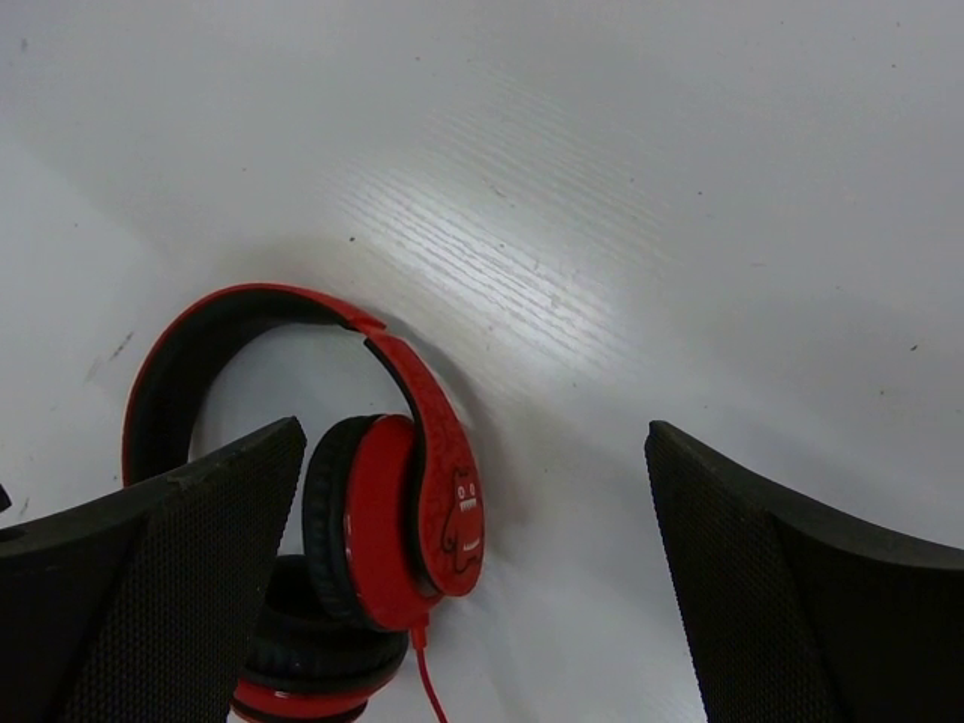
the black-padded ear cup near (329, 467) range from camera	22.0 centimeters
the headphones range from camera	21.7 centimeters
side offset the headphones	left by 3.2 centimeters
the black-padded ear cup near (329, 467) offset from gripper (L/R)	left by 5.6 centimeters
